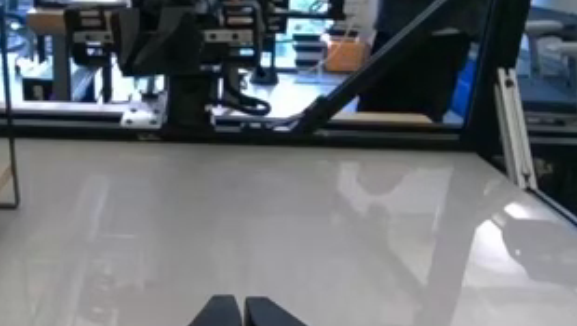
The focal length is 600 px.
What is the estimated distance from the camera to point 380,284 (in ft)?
1.598

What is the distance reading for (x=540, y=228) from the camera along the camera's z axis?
63.7cm

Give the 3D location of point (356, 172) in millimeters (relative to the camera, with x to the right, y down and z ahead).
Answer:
(76, 12, 740)

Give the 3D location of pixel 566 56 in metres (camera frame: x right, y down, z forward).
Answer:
(1.403, -0.534, 3.437)

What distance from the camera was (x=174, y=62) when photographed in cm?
60.7

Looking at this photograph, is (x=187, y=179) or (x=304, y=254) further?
(x=187, y=179)

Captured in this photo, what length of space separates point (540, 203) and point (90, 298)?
0.505 m

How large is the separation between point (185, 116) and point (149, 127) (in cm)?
4.7

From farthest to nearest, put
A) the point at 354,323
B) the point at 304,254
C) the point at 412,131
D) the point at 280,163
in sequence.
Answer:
the point at 412,131
the point at 280,163
the point at 304,254
the point at 354,323

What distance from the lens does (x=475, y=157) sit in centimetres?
84.8

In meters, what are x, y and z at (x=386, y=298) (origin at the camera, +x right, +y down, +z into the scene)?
(0.072, 0.103, 0.466)

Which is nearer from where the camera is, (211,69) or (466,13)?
(211,69)

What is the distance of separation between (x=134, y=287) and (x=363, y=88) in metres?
0.451

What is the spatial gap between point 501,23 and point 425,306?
0.458 m

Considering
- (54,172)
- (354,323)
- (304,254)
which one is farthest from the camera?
(54,172)

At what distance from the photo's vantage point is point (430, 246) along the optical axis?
0.563 m

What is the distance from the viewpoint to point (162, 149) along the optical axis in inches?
29.44

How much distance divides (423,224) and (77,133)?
427mm

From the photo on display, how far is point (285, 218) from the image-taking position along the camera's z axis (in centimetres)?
58.4

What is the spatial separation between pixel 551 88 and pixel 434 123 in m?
3.049

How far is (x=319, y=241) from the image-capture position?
21.56 inches

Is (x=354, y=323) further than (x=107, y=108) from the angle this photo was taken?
No

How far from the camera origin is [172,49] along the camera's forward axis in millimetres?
599
